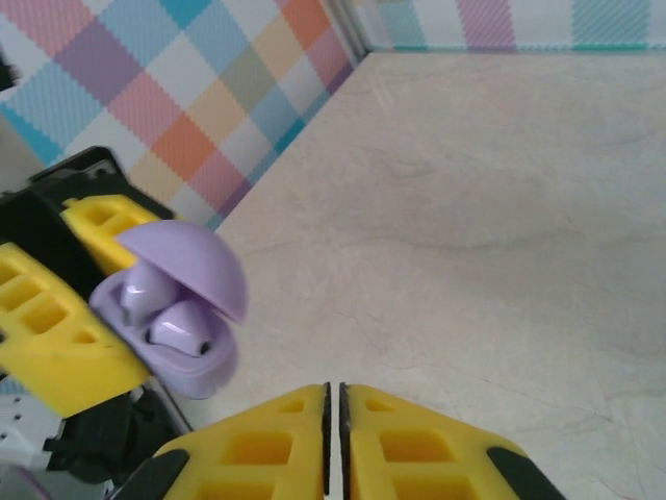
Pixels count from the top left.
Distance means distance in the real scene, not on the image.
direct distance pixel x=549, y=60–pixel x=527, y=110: 99 mm
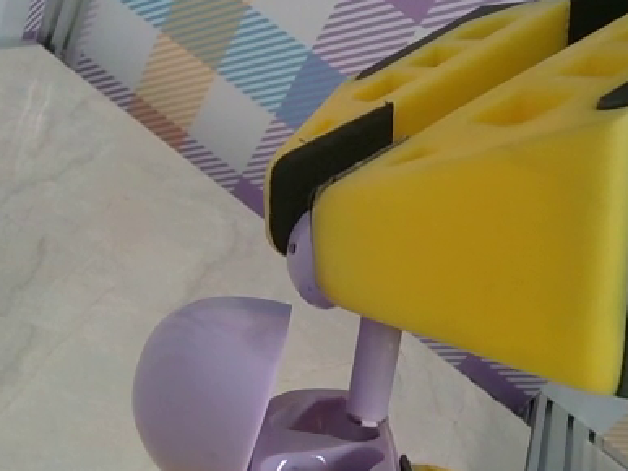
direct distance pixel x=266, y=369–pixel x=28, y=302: 444 mm
